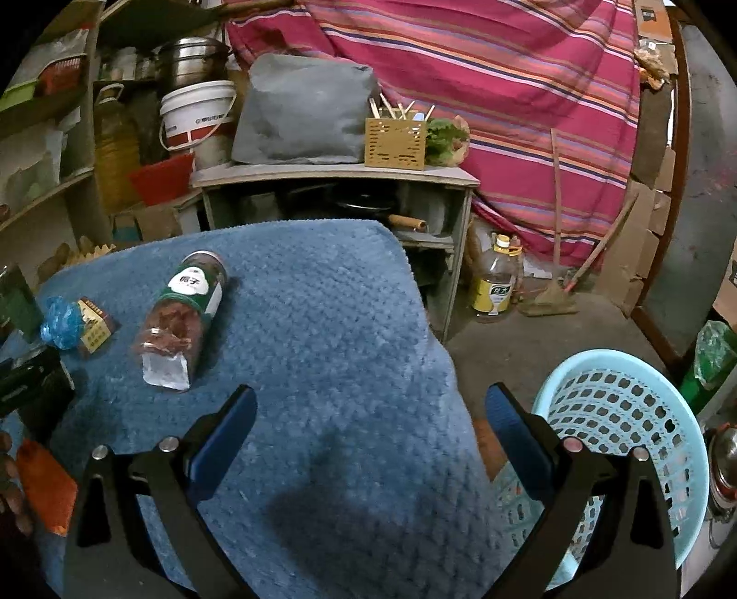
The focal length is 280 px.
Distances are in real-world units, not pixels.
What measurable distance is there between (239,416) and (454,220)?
2.436 feet

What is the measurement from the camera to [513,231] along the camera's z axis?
1.11 m

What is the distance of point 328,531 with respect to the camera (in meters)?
0.11

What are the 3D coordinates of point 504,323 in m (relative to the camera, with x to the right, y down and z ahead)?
(0.536, 0.082, 1.040)

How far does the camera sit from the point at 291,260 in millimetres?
335

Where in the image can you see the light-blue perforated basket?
(645, 414)

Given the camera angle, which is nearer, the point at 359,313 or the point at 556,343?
the point at 359,313

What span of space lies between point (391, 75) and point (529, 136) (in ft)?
2.01

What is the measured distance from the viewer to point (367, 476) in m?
0.14

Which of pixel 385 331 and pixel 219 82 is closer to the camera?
pixel 385 331

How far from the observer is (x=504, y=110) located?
82.6cm

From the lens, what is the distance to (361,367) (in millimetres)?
205

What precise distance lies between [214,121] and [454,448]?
3.538ft

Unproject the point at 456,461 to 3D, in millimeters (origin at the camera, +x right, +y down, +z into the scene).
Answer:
(51, 93, 142)

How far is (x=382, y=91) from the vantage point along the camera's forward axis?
0.80 m

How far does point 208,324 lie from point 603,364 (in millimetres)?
384

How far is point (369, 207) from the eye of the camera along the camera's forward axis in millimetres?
724

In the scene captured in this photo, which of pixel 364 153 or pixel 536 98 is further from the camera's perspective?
pixel 536 98
